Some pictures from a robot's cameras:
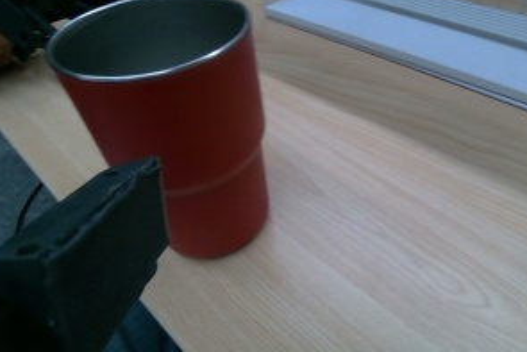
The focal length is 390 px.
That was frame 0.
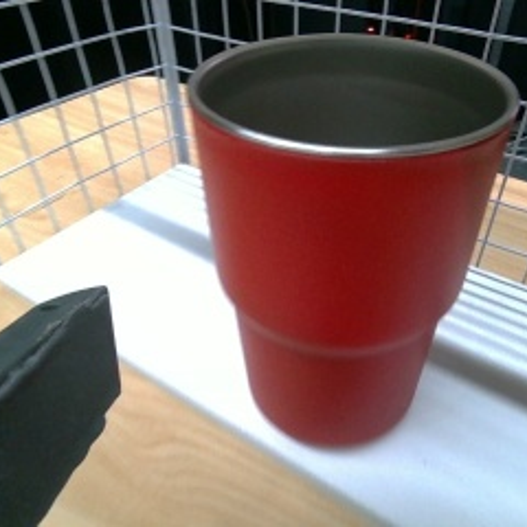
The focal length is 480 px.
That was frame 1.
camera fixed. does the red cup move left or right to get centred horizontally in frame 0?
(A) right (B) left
(A)
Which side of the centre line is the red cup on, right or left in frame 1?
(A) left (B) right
(B)
